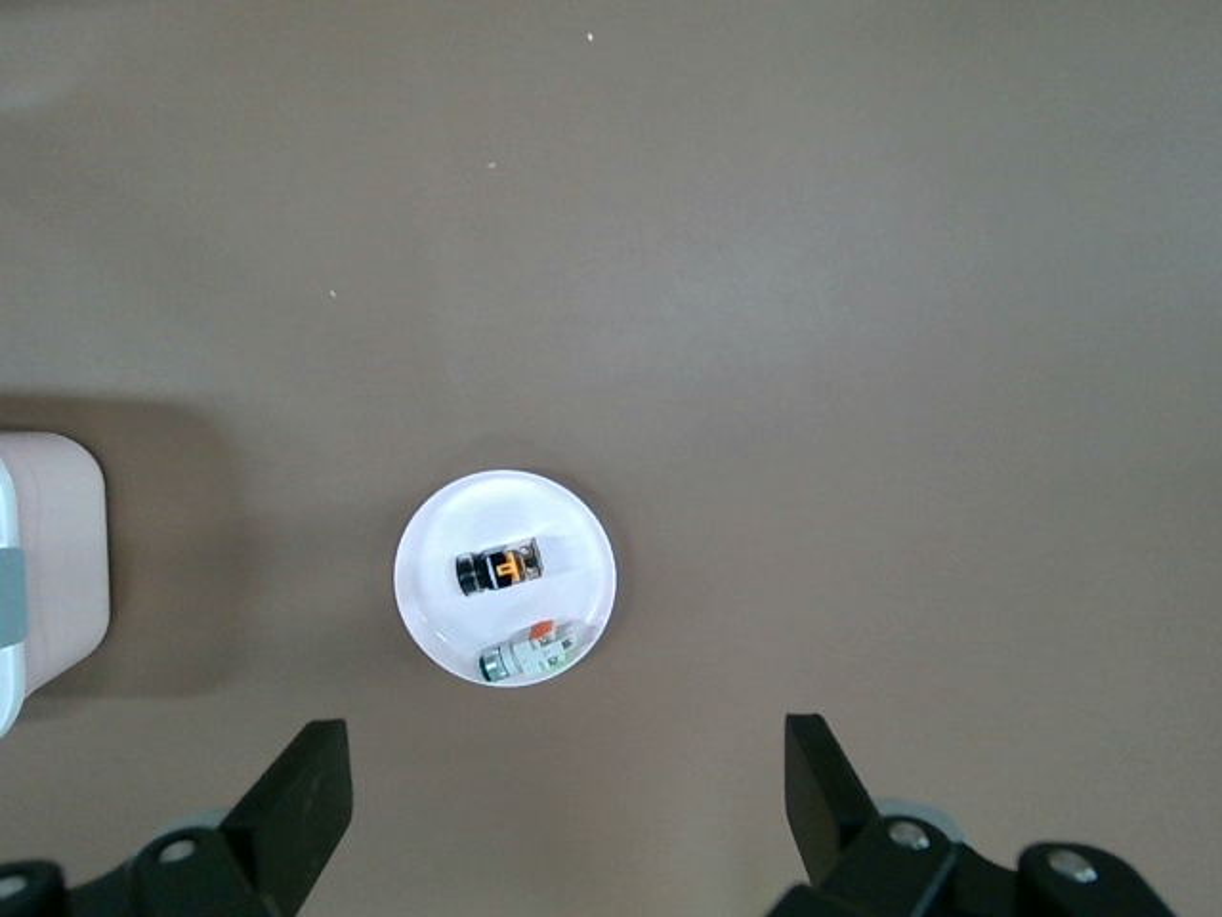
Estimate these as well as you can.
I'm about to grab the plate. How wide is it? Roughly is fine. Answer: Something like 18 centimeters.
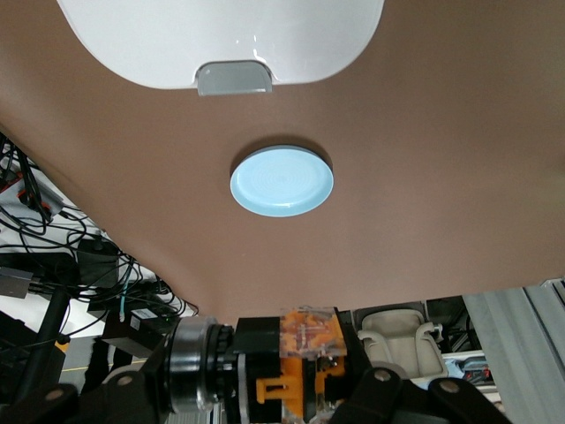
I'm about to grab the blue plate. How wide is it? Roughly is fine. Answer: Something like 19 centimeters.
